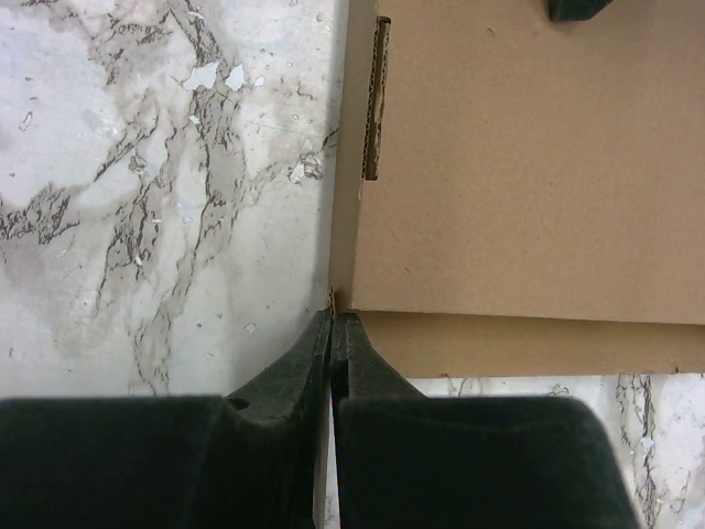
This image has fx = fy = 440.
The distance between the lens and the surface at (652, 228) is 0.167 m.
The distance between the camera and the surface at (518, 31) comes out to 0.145 m.
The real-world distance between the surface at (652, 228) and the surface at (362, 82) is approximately 0.125 m.
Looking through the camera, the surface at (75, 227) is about 0.137 m away.
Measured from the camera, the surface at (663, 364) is 0.193 m away.
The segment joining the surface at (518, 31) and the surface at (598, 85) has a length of 0.037 m.
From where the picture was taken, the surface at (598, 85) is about 0.156 m away.
